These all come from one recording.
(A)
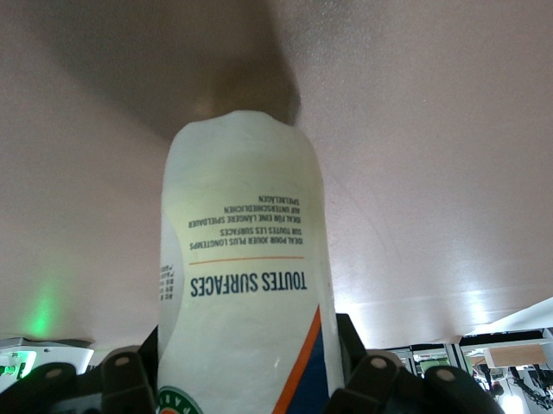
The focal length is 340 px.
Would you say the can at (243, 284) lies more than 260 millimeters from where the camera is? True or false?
false
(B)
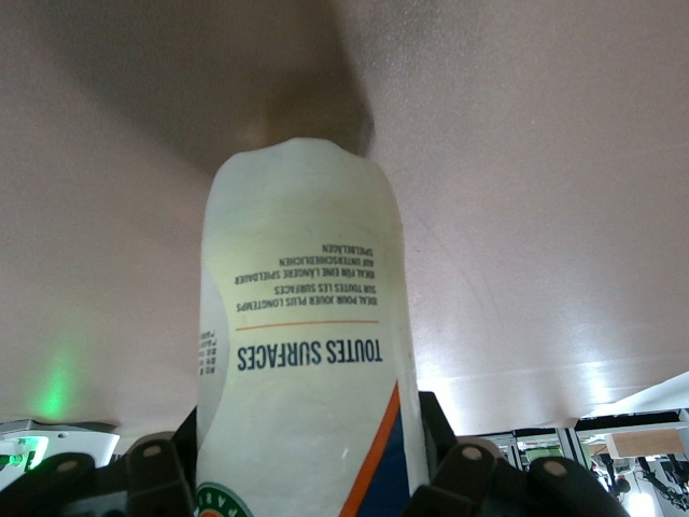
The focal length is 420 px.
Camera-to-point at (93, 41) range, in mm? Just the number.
125
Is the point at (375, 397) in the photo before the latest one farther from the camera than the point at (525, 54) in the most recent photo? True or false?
false
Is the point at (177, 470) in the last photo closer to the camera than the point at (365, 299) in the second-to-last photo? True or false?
true
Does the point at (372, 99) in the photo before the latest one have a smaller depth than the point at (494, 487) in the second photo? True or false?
false
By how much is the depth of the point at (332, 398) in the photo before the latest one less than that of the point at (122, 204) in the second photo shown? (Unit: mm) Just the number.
105
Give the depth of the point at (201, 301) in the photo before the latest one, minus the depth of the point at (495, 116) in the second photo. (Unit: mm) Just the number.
-49
